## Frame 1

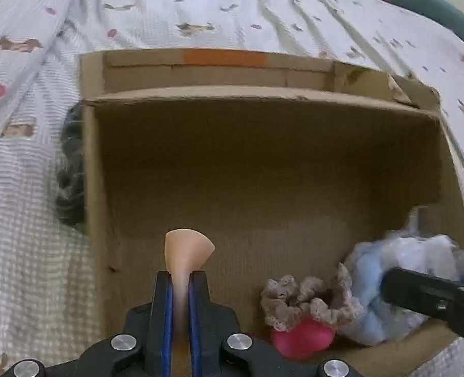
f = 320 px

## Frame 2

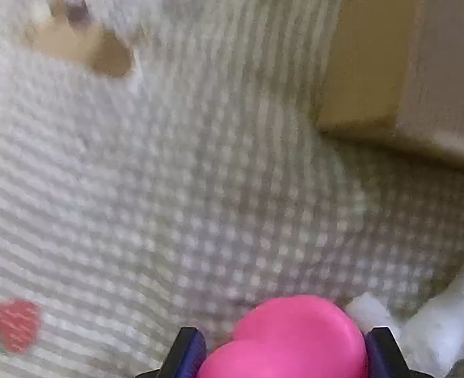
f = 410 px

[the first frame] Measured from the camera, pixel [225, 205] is 10 in away.
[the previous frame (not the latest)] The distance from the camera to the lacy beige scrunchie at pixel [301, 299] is 9 in.
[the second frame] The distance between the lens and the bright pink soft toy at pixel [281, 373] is 4 in.
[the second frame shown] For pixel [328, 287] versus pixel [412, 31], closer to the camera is pixel [412, 31].
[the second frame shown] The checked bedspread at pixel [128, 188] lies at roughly 7 in from the camera.
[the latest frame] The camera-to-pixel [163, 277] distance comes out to 6 in.
